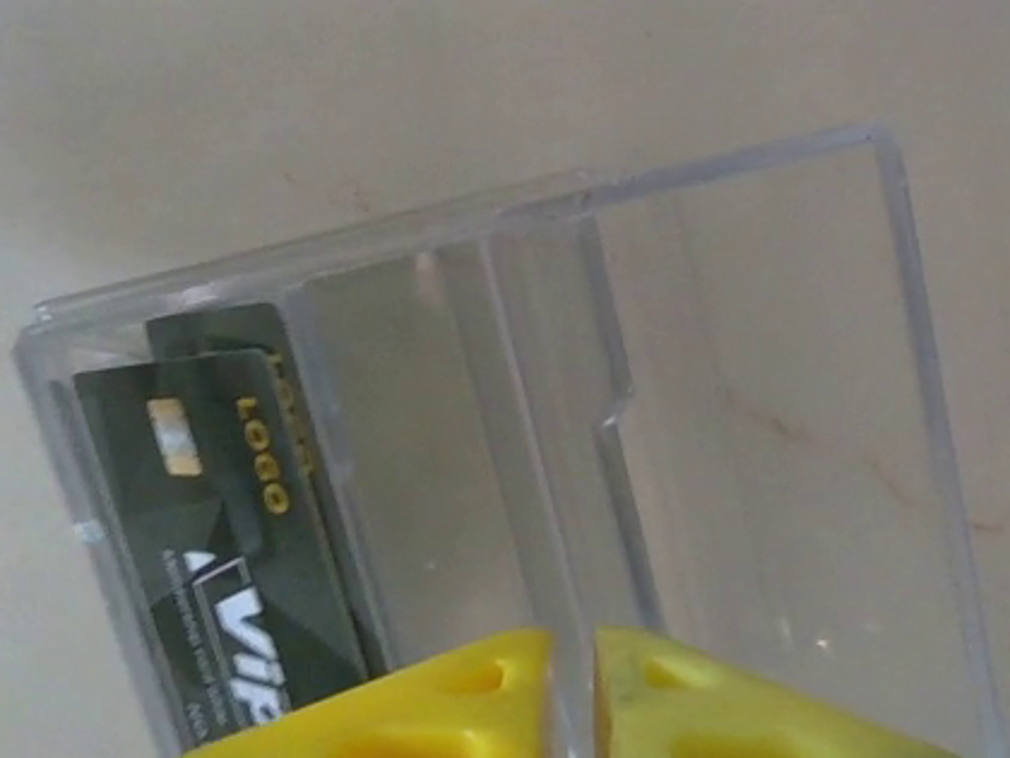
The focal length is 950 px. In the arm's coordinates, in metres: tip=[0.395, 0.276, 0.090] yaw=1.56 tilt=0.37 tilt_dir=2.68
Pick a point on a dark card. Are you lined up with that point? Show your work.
Dark card: at (220, 530)
Where the gripper would land: (507, 481)
Offset right in the image ≈ -0.041 m
Offset up in the image ≈ 0.005 m (measured parallel to the ground, though from here the point appears below the landing spot)
Image right, in the arm's axes = (cos(yaw), sin(yaw)) = (cos(1.56), sin(1.56)) = (0.011, 1.000)
Image up, in the arm's axes = (-sin(yaw), cos(yaw)) = (-1.000, 0.011)
Move = offset right × image right + offset up × image up = -0.041 × (0.011, 1.000) + 0.005 × (-1.000, 0.011) = (-0.005, -0.041) m
New position = tip + move = (0.395, 0.276) + (-0.005, -0.041) = (0.390, 0.235) m
Distance to move = √((-0.005)² + (-0.041)²) = 0.041 m
Lined up (within 0.02 m)? 0.041 ≥ 0.02, so no
